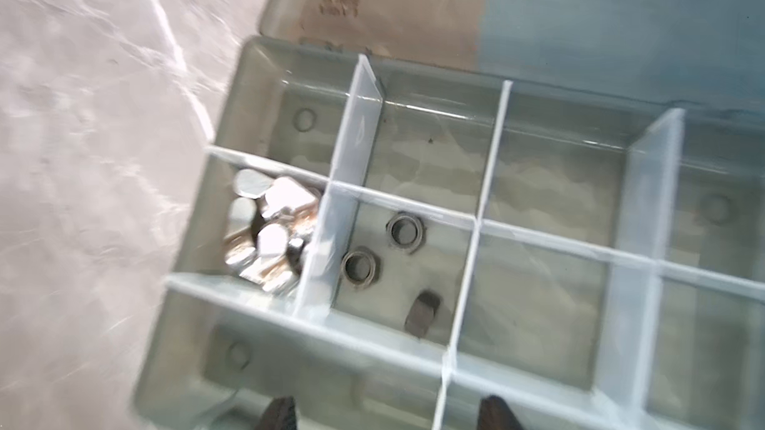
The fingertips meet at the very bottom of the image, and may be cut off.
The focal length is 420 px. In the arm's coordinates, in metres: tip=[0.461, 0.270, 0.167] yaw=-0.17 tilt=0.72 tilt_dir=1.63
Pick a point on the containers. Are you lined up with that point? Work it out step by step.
Containers: at (403, 270)
Going straight down, the gripper lands at: (424, 352)
Error right in the image ~ -0.016 m
Error up in the image ~ 0.035 m
Image right, in the arm's axes = (cos(yaw), sin(yaw)) = (cos(-0.17), sin(-0.17)) = (0.986, -0.169)
Image up, in the arm's axes = (-sin(yaw), cos(yaw)) = (0.169, 0.986)
Move = error right * image right + error up * image up = -0.016 * (0.986, -0.169) + 0.035 * (0.169, 0.986) = (-0.010, 0.037) m
New position = tip + move = (0.461, 0.270) + (-0.010, 0.037) = (0.451, 0.307) m
Length of the move = sqrt((-0.010)**2 + 0.037**2) = 0.038 m
Lined up (within 0.02 m)? 0.038 >= 0.02, so no
